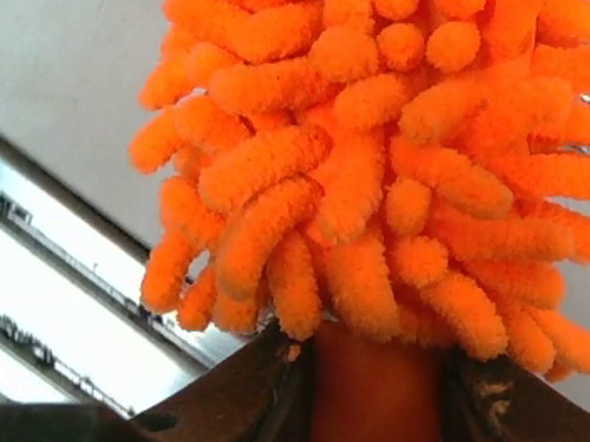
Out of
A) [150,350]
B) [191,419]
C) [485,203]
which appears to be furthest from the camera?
[150,350]

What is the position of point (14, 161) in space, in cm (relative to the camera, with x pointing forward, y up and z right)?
(23.4, 2.0, -9.2)

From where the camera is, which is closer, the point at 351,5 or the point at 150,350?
the point at 351,5

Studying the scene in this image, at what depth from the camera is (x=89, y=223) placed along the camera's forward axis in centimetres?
23.2

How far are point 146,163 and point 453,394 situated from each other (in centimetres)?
6.2

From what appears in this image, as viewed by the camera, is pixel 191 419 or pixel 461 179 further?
pixel 461 179

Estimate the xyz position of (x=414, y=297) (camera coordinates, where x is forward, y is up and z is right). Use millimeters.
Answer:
(110, -13, 20)

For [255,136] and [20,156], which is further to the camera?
[20,156]

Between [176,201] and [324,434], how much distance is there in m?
0.047

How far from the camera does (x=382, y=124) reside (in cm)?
10.6

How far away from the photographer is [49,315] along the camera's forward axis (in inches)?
9.02

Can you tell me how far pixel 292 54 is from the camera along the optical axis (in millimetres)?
109

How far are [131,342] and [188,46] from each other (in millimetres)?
137

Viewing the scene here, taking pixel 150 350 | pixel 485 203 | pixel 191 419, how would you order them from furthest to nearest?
pixel 150 350, pixel 485 203, pixel 191 419

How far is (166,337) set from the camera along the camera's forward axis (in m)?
0.229

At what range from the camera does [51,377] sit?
0.746ft

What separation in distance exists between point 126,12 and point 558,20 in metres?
0.169

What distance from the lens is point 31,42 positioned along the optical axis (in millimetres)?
237

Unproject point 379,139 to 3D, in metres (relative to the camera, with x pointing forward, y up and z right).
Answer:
(0.107, 0.013, 0.014)

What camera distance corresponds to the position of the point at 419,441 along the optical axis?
111mm

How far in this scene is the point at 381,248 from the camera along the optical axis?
107mm

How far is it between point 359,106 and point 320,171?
13 millimetres

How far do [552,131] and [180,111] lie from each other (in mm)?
61
